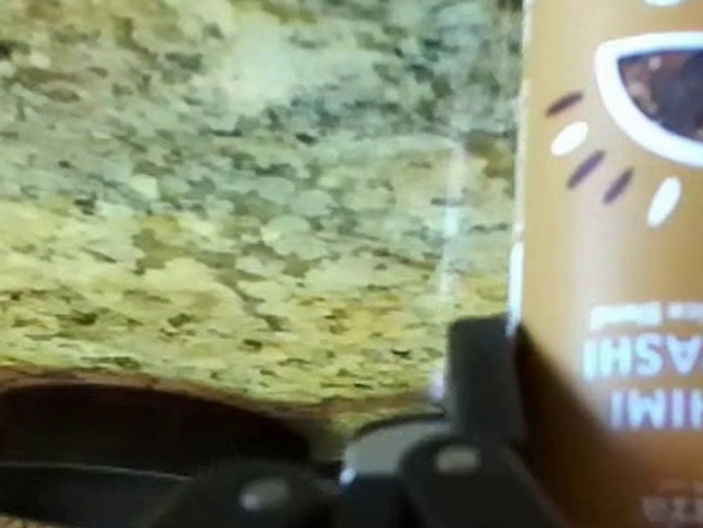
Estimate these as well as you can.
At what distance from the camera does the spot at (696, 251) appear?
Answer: 144 millimetres
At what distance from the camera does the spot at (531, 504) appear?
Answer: 114 millimetres
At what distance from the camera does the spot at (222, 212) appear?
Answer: 308 millimetres
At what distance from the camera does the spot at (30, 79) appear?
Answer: 256 millimetres
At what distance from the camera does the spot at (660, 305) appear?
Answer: 143 millimetres
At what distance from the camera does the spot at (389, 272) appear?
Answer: 334 millimetres
